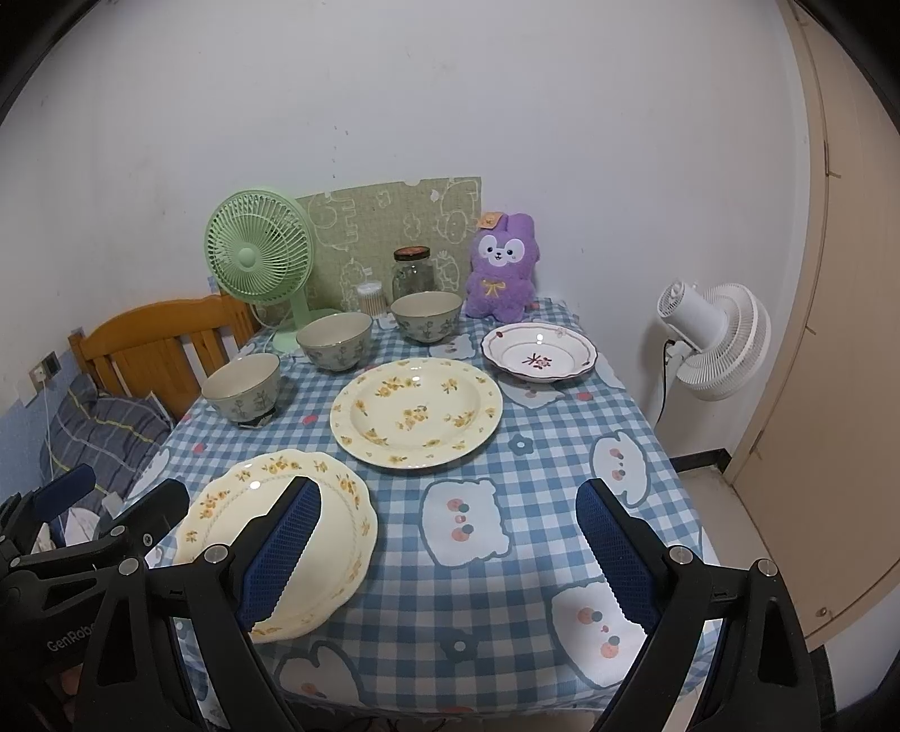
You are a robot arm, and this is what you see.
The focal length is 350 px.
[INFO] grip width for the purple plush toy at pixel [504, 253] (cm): 11.9
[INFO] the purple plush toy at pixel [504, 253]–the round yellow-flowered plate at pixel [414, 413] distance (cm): 36.8
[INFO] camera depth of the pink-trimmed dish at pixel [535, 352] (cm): 54.5
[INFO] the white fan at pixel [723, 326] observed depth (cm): 56.7
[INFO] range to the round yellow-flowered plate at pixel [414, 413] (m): 0.440
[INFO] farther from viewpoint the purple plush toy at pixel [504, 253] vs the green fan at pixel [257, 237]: purple plush toy
